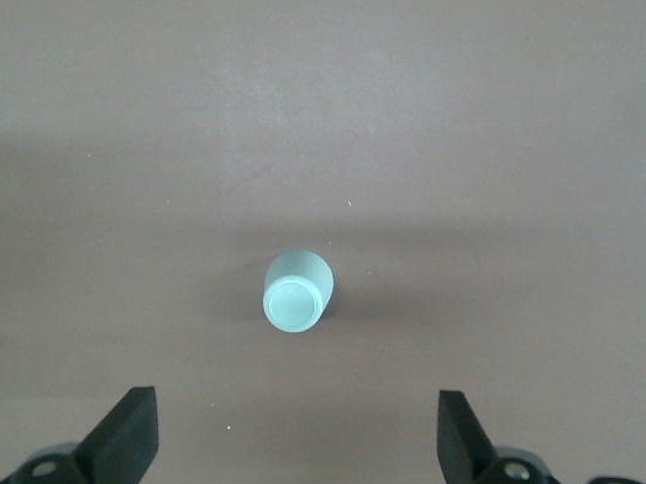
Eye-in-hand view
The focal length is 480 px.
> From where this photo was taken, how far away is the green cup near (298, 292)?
44.8cm.
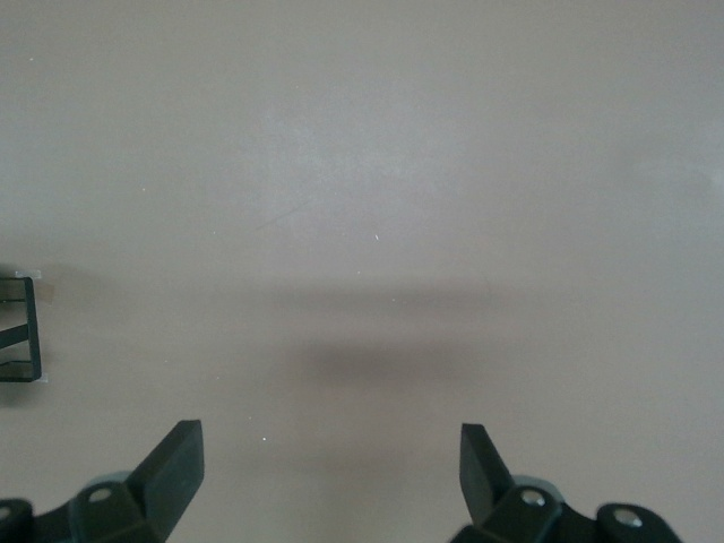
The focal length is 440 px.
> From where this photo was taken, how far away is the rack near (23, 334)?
52.5cm.
